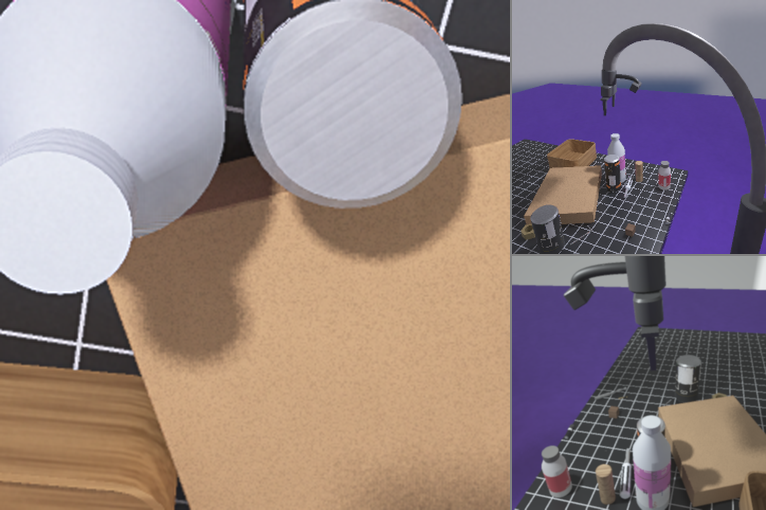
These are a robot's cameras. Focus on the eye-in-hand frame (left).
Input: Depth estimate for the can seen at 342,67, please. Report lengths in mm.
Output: 243
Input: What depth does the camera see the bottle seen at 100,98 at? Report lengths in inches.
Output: 8.5
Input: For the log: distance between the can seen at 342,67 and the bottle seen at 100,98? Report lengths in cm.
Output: 6.0
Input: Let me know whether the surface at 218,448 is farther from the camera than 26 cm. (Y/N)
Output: Y
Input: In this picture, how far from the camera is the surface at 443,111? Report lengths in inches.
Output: 9.8
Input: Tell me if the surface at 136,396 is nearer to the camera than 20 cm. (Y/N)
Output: N
